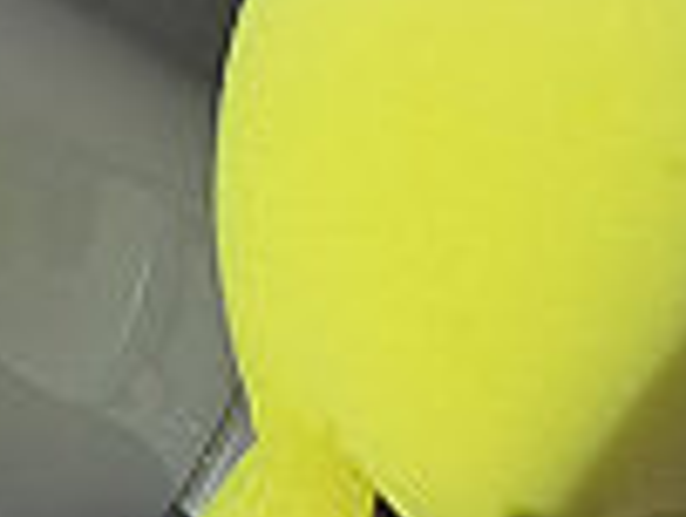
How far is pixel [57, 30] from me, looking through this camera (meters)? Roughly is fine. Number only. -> 0.31
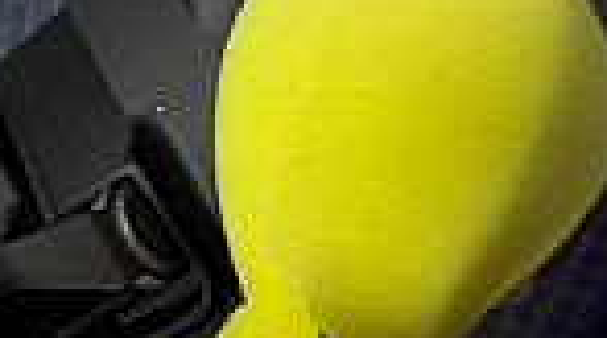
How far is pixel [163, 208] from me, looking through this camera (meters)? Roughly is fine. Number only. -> 0.37
